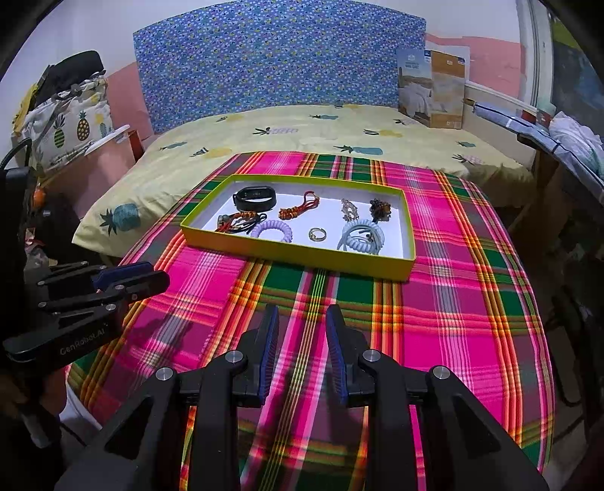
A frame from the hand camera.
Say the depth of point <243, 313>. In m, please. 0.214 m
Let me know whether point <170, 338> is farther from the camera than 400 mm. no
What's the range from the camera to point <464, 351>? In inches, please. 6.5 in
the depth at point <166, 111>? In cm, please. 111.9 cm
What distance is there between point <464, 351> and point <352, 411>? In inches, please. 4.8 in
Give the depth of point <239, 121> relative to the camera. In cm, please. 109.7 cm
